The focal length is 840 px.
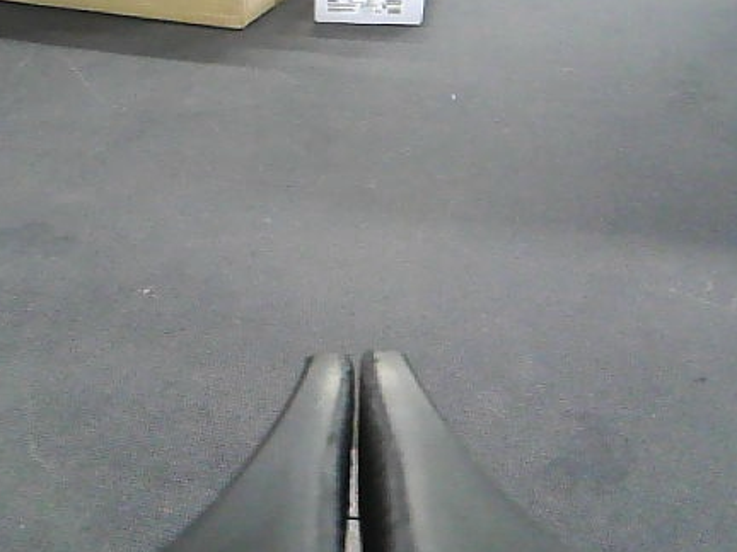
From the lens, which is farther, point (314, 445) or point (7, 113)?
point (7, 113)

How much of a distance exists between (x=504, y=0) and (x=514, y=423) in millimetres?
801

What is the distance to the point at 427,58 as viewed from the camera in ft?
3.20

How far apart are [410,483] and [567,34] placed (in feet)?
3.39

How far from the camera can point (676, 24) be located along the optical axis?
1.06 meters

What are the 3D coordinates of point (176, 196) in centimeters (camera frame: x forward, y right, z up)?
(71.6, -16.4, 6.8)

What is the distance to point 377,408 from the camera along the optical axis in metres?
0.10

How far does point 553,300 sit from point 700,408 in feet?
0.40

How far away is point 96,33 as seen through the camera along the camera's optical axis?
3.449 ft

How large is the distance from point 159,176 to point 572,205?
0.36m

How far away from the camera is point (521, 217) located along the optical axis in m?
0.69

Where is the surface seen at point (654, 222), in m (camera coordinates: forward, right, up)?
(0.682, 0.229, 0.044)

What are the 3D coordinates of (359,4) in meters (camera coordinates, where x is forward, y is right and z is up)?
(1.059, -0.012, 0.350)

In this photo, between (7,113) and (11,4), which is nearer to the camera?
(7,113)

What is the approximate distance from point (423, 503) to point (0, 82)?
0.97m

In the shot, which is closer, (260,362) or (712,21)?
(260,362)

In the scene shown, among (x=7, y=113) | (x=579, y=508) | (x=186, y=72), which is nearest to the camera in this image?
(x=579, y=508)

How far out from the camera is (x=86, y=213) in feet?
2.28

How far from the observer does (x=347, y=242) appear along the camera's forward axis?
0.66 metres

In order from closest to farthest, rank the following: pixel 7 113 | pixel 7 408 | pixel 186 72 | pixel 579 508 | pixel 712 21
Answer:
1. pixel 579 508
2. pixel 7 408
3. pixel 7 113
4. pixel 186 72
5. pixel 712 21

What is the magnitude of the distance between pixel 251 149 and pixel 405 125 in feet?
0.52

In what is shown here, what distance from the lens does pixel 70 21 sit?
3.568 feet

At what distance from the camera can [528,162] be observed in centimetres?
76.6
